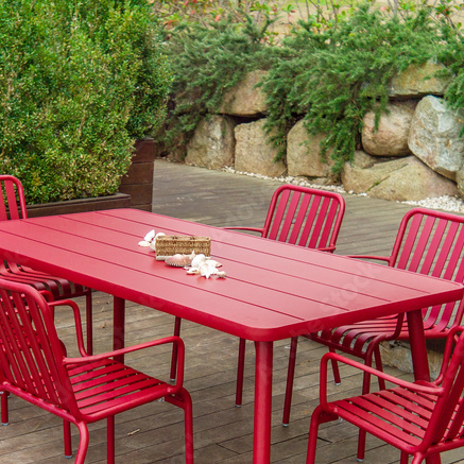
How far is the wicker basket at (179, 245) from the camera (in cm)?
345.9
